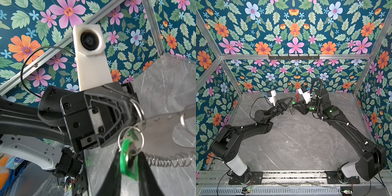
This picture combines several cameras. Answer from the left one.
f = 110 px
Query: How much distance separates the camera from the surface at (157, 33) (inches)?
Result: 24.9 in
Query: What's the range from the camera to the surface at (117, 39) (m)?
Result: 0.642 m
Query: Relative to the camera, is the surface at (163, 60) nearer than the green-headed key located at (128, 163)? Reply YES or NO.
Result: NO
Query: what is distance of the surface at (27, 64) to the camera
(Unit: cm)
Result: 63.1 cm
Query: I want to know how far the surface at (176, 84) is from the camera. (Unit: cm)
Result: 45.7 cm
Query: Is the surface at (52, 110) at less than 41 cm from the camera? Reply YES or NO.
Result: YES
